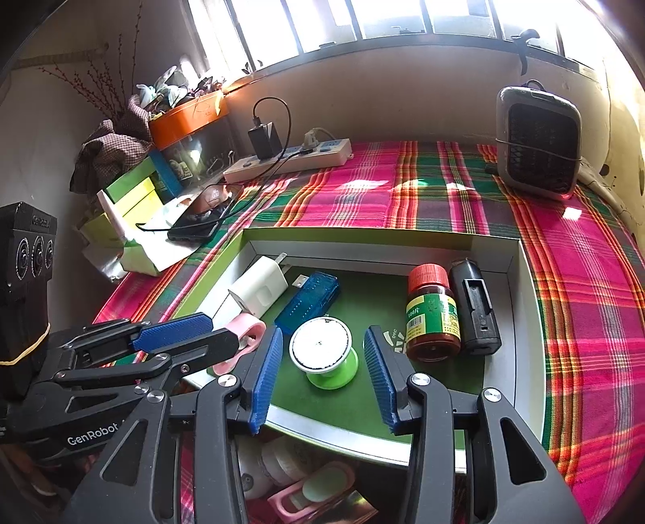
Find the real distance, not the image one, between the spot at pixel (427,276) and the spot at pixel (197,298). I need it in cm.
Approx. 17.7 centimetres.
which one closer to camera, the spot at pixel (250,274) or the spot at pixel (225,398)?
The spot at pixel (225,398).
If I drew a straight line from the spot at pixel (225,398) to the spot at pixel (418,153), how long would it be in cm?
Approx. 42.3 centimetres.
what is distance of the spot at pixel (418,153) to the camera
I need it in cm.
Approx. 35.9 centimetres.
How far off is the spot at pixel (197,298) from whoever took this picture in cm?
Approx. 18.9 centimetres.
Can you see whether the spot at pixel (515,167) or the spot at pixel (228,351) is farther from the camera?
The spot at pixel (515,167).
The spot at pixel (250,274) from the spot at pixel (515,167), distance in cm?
Approx. 31.3 centimetres.
